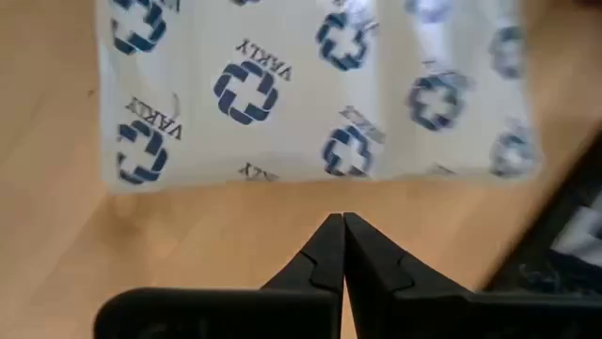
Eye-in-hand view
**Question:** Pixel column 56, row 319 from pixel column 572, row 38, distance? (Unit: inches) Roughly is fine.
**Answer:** about 15in

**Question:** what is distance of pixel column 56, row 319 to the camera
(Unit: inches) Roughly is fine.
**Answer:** about 7in

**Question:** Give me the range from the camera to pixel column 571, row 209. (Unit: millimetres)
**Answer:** about 221mm

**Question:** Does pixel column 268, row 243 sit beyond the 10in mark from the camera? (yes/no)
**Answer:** no

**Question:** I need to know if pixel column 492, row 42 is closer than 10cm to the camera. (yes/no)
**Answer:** no

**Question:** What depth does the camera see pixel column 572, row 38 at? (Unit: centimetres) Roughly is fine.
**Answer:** about 22cm

